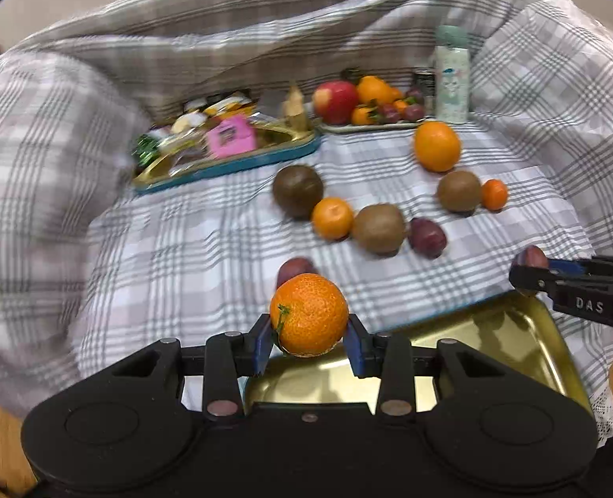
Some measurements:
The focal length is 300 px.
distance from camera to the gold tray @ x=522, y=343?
Close to 238mm.
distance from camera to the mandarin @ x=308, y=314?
Close to 133mm.
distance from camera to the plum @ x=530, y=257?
Close to 193mm.
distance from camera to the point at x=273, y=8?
Close to 396mm.
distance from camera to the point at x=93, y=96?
Close to 354mm.
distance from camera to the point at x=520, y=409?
Close to 49mm.
